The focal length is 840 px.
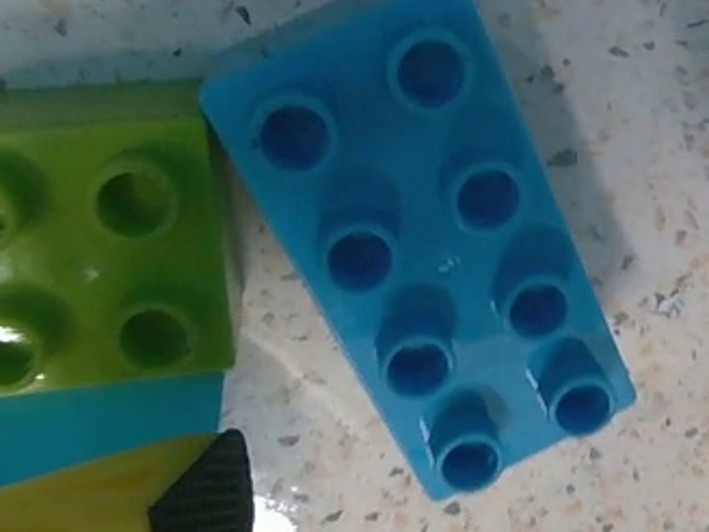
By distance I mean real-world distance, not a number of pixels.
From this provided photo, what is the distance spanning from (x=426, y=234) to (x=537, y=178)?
0.015m

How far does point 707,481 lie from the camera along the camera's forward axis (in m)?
0.145

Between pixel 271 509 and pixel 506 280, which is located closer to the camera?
pixel 506 280

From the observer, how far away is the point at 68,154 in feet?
0.303

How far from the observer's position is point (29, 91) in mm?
107

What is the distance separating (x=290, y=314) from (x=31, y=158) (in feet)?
0.145

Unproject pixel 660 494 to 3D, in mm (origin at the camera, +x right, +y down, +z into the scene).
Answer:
(53, 40, 145)

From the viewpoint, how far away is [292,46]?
0.090 meters

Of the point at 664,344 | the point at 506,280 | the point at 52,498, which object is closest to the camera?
the point at 52,498

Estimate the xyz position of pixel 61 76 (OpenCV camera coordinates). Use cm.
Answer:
(-3.6, -2.4, 10.8)

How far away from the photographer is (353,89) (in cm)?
9.1

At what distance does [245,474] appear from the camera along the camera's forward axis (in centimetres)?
9.8

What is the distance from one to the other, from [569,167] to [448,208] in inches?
1.20

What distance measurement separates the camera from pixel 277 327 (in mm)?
125

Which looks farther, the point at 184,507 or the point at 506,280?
the point at 506,280

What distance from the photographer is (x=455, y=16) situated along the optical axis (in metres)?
0.089
